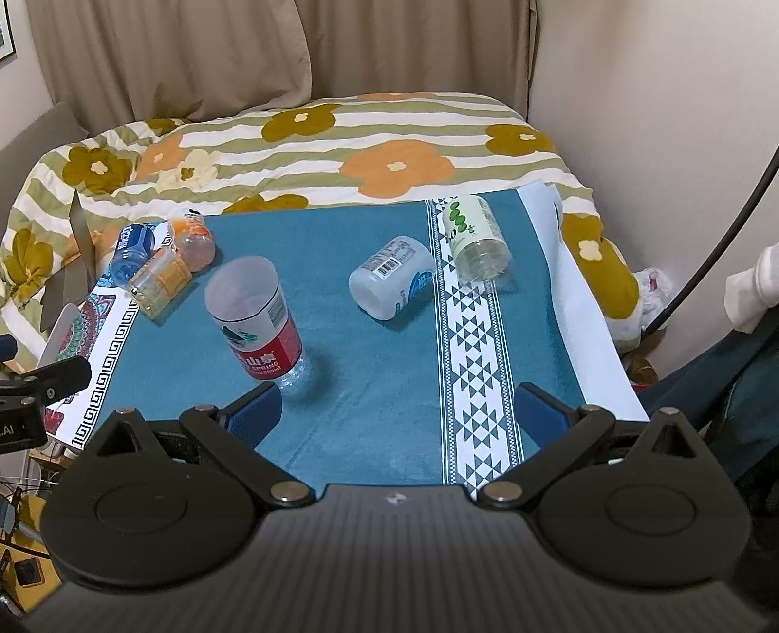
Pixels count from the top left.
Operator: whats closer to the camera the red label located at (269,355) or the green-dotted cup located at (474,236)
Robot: red label
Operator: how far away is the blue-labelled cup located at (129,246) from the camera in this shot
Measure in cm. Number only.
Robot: 40.5
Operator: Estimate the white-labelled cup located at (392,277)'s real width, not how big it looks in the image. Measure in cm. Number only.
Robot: 5.9
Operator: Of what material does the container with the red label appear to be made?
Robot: It appears to be made of clear plastic.
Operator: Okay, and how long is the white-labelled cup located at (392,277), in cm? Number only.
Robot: 9.3
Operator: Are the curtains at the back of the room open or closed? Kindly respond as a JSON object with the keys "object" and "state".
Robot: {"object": "curtains", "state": "closed"}
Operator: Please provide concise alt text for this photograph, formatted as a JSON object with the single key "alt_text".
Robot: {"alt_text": "A black gripper facing a table with a teal covering and several cut-down bottles, with floral bedding and curtains behind."}
